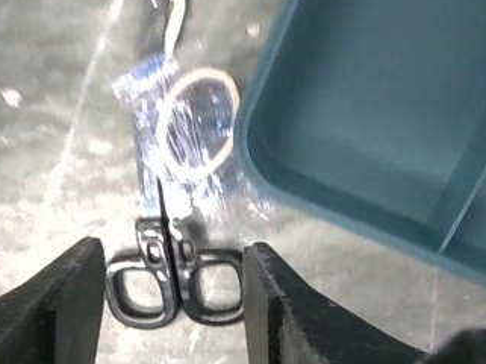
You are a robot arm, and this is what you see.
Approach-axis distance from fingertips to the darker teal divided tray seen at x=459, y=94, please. ~0.070 meters
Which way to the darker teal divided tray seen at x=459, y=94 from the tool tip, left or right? right
